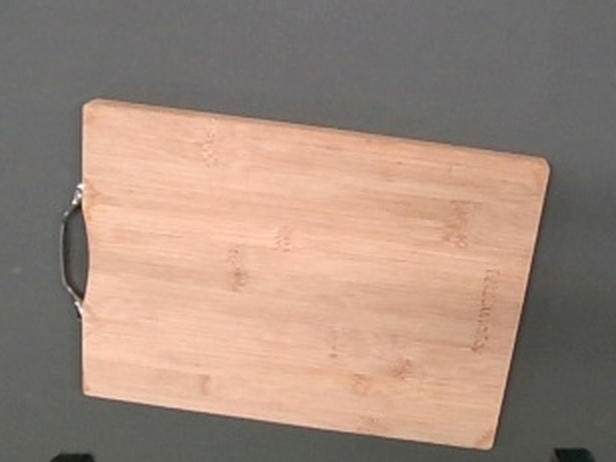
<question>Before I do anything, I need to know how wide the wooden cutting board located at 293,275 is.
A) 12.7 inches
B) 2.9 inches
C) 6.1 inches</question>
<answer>A</answer>
